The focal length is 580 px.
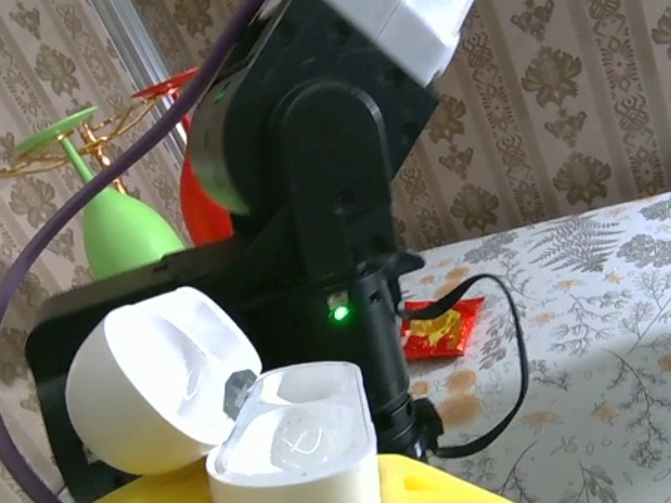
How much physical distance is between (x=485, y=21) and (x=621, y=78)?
16.8 centimetres

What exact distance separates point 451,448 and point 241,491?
390 millimetres

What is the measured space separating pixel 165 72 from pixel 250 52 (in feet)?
2.59

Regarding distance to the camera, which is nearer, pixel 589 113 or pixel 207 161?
pixel 207 161

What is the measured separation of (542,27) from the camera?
694 millimetres

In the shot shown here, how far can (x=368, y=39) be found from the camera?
180 mm

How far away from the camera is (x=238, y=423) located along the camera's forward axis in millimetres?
76

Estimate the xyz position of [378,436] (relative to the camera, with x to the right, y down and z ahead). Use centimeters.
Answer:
(1.5, 6.6, 20.4)

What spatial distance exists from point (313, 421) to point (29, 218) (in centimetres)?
72.3

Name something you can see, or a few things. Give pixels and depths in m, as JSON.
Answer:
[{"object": "case", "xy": [299, 491], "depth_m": 0.061}]

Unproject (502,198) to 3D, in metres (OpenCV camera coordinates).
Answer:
(0.224, -0.071, 0.802)

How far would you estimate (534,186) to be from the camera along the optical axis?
77.9 centimetres

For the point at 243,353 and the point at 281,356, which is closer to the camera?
the point at 243,353

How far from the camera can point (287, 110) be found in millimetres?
162

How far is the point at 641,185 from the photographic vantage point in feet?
2.40

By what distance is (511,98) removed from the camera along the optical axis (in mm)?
741

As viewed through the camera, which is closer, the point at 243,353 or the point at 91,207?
the point at 243,353

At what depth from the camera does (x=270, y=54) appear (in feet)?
0.56
